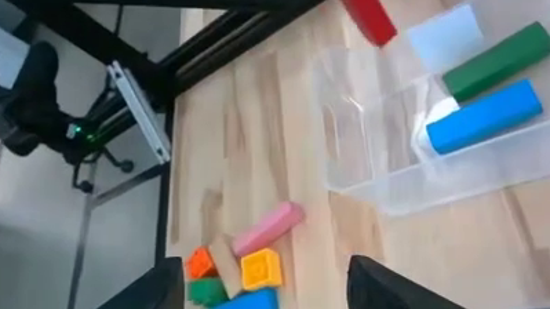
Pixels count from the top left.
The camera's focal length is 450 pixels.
In this gripper-camera shot, is the orange block located at (261, 264) positioned within 23cm of the fingertips, measured point to point? Return a boolean.

False

which way does the orange block located at (261, 264) need to move to get to the green bar located at (528, 46)? left or right?

Right

which side of the image does the blue bar located at (506, 108) need to move toward to line up with the gripper?

Left

Gripper should back off from the green bar located at (528, 46). Down or up in the image?

Down

Judging by the image, which way, down or up, should the green bar located at (528, 46) go to reach the blue bar located at (506, 108)?

Down

